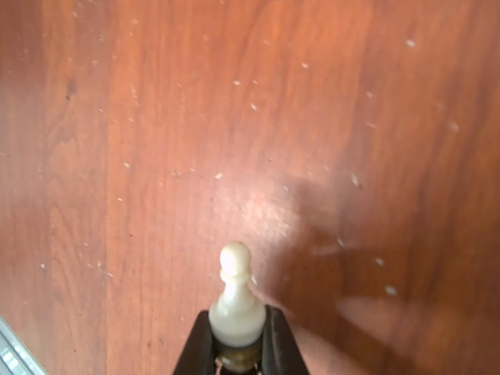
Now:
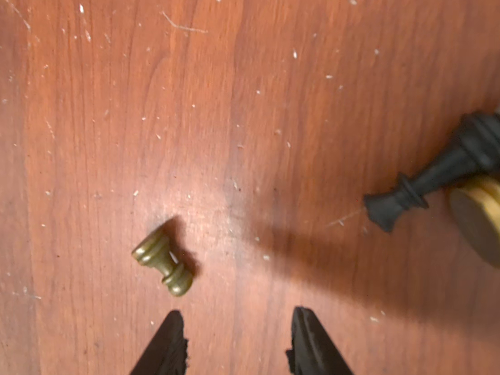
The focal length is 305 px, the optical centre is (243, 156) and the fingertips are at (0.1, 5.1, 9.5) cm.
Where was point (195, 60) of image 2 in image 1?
[315, 1]
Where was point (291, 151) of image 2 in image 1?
[458, 136]
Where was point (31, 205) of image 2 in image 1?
[111, 176]
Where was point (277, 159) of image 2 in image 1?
[430, 148]
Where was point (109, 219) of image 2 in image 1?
[186, 203]
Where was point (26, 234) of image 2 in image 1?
[104, 206]
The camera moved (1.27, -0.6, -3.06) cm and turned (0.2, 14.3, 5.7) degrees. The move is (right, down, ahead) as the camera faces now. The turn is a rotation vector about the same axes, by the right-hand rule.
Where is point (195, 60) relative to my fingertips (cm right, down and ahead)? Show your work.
Match in image 1: (315, 1)
Lens distortion: small
Corrected for the turn = (315, 1) rotated by (-0.2, -14.3, -5.7) degrees = (222, 3)
Parallax in y = 3 - 60 = -57 px
Pixels from centre = 3 - 156 = -153 px
Depth = (focal length * move down - pixels from centre * move ahead) / parallax = (305 * (-0.6) - (-153) * (-3.06)) / (-57) = (-183 - 468.18) / (-57) = -651.18 / (-57) = 11.4 cm
Right of the camera ≈ -1.8 cm
Down from the camera ≈ -3.3 cm
From the fingertips = (right, down, depth) - fingertips = (-1.8, -3.3, 11.4) - (0.1, 5.1, 9.5) = (-1.9, -8.4, 1.9) cm
If I closed now, would that point be between the fingertips? no
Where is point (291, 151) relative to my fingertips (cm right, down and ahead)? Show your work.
Match in image 1: (458, 136)
Lens distortion: small
Corrected for the turn = (458, 136) rotated by (-0.2, -14.3, -5.7) degrees = (357, 124)
Parallax in x = 357 - 291 = 66 px
Pixels from centre = 357 - 243 = 114 px
Depth = (focal length * move right - pixels from centre * move ahead) / parallax = (305 * 1.27 - 114 * (-3.06)) / 66 = (387.35 - (-348.84)) / 66 = 736.19 / 66 = 11.2 cm
Right of the camera = (x - centre x) * depth / focal length = (291 - 243) * 11.2 / 305 = 1.8 cm
Down from the camera = (y - centre y) * depth / focal length = (151 - 156) * 11.2 / 305 = -0.2 cm
From the fingertips = (right, down, depth) - fingertips = (1.8, -0.2, 11.2) - (0.1, 5.1, 9.5) = (1.7, -5.3, 1.7) cm
If I closed now, would that point be between the fingertips? no
